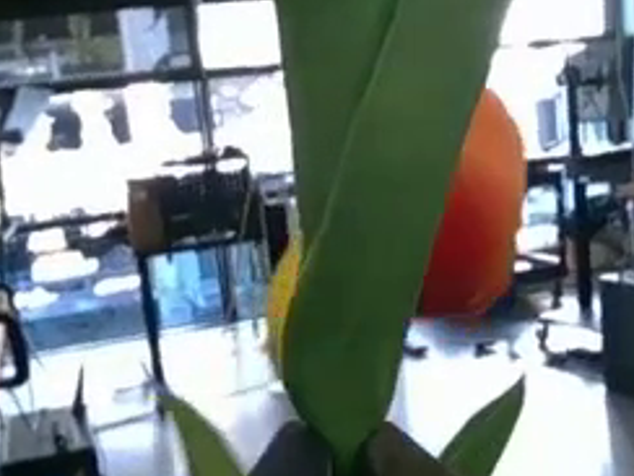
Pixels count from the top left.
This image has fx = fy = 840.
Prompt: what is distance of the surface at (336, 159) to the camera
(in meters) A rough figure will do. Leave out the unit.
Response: 0.1

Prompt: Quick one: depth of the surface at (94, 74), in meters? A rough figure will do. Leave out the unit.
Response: 4.7

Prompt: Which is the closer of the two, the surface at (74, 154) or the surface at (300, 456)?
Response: surface at (300, 456)

